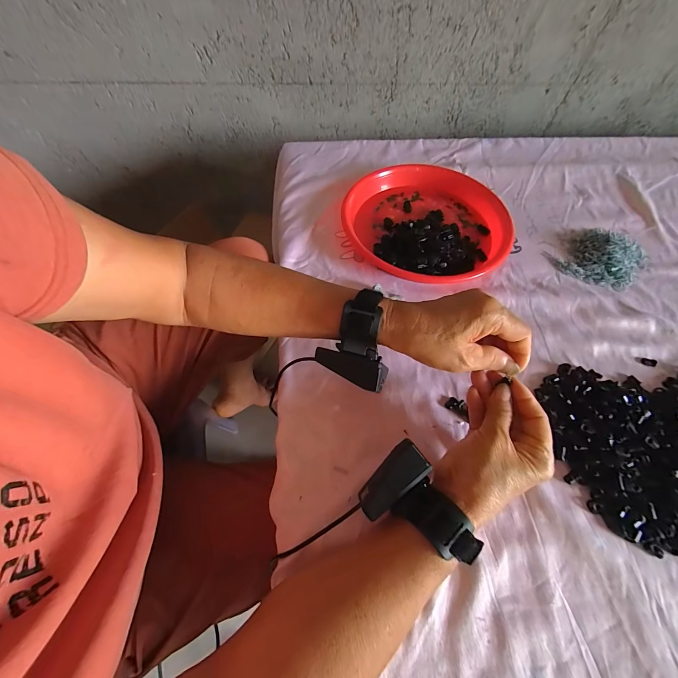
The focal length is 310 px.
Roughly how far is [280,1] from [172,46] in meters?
0.229

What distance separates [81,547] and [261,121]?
85.2 cm

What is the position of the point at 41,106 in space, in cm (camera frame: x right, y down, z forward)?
(-63.5, -49.7, 67.0)

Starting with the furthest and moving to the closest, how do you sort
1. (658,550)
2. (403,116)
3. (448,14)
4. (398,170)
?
(403,116), (448,14), (398,170), (658,550)

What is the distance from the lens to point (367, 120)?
0.773 m

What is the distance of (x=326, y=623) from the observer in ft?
0.727

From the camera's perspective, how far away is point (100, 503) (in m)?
0.233

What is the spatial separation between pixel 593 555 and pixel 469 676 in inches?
6.06

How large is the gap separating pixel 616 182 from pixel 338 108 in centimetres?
59.3

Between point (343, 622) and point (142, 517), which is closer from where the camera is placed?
point (343, 622)

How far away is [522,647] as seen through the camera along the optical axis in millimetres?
262

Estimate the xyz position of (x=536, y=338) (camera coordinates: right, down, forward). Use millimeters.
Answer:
(256, 0, 407)

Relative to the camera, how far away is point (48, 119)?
68.9 centimetres

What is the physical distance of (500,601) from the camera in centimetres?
27.7

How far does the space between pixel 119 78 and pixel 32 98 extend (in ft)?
0.637

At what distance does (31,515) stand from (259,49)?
2.674 ft

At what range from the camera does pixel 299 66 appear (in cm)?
66.2

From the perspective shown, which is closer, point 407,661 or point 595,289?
point 407,661

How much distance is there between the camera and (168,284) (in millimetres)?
280

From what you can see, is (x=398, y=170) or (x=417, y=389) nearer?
(x=417, y=389)

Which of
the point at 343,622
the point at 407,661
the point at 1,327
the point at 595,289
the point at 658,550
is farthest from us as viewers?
the point at 595,289

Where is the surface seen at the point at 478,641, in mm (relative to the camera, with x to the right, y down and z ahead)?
(117, 253, 263)

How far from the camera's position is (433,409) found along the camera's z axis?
35.8cm
